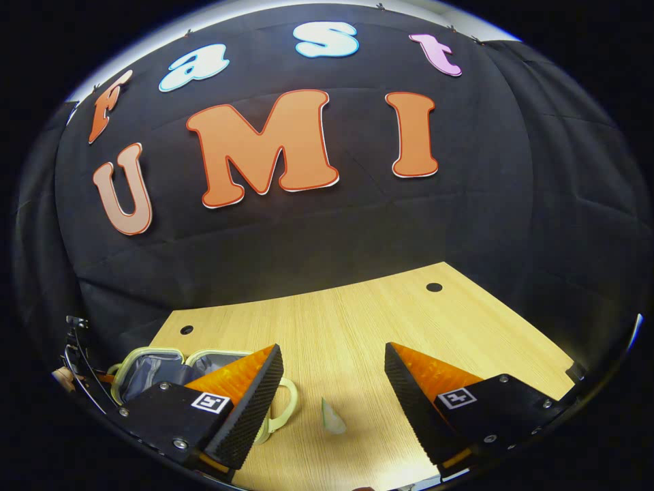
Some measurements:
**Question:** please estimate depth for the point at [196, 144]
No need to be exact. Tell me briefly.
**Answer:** The range from the camera to the point at [196, 144] is 43 centimetres.

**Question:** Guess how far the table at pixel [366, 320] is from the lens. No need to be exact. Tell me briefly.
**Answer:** In camera coordinates, the table at pixel [366, 320] has a depth of 55 centimetres.

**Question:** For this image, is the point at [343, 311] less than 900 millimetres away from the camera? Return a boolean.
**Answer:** true

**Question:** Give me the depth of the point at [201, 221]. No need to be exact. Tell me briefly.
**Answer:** From where the picture was taken, the point at [201, 221] is about 53 centimetres away.

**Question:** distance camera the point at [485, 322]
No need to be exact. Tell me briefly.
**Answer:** The depth of the point at [485, 322] is 43 centimetres.

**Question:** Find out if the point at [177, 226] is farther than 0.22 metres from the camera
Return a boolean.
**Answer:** true

